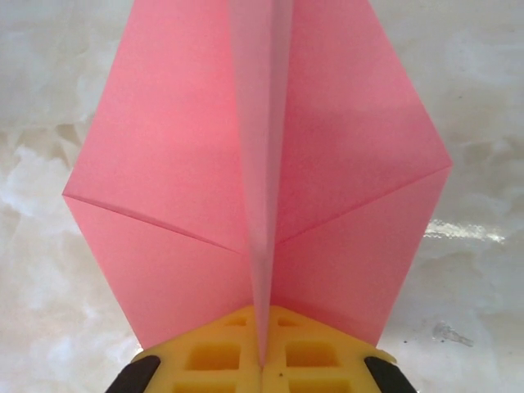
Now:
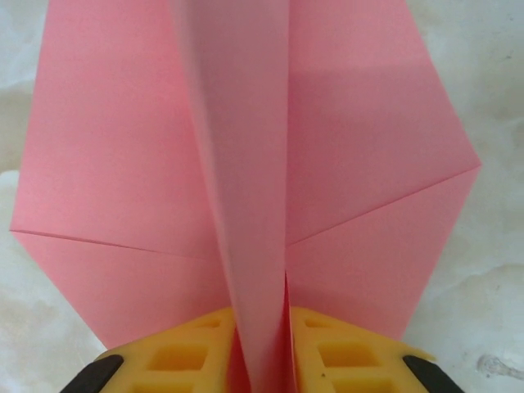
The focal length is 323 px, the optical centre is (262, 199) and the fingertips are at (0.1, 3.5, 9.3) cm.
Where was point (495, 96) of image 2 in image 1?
[450, 124]
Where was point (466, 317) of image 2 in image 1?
[425, 291]
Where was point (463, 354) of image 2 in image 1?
[423, 321]
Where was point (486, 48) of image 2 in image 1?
[444, 90]
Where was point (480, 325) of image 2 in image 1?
[436, 299]
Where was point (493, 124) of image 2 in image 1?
[449, 144]
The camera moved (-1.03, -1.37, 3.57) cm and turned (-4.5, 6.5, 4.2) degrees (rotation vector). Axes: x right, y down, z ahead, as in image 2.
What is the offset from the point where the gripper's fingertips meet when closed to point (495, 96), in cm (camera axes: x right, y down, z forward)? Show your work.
Match in image 1: (450, 124)
Lens distortion: small
Without the rotation = (450, 124) rotated by (4.5, -6.5, -4.2) degrees = (401, 90)
Shift in x = 401 - 495 = -94 px
Pixels from centre = 401 - 262 = 139 px
Depth = (focal length · move right - pixels from centre · move ahead) / shift = (323 · (-1.03) - 139 · 3.57) / (-94) = (-332.69 - 496.23) / (-94) = -828.92 / (-94) = 8.8 cm
Right of the camera ≈ 6.5 cm
Down from the camera ≈ -2.9 cm
From the fingertips = (right, down, depth) - fingertips = (6.5, -2.9, 8.8) - (0.1, 3.5, 9.3) = (6.4, -6.4, -0.5) cm
Between the fingers? no
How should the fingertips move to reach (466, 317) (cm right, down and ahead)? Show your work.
Match in image 1: (425, 291)
Lens distortion: small
Without the rotation = (425, 291) rotated by (4.5, -6.5, -4.2) degrees = (384, 250)
Shift in x = 384 - 466 = -82 px
Pixels from centre = 384 - 262 = 122 px
Depth = (focal length · move right - pixels from centre · move ahead) / shift = (323 · (-1.03) - 122 · 3.57) / (-82) = (-332.69 - 435.54) / (-82) = -768.23 / (-82) = 9.4 cm
Right of the camera = (x - centre x) · depth / focal length = (466 - 262) · 9.4 / 323 = 5.9 cm
Down from the camera = (y - centre y) · depth / focal length = (317 - 199) · 9.4 / 323 = 3.4 cm
From the fingertips = (right, down, depth) - fingertips = (5.9, 3.4, 9.4) - (0.1, 3.5, 9.3) = (5.8, -0.1, 0.1) cm
Between the fingers? no
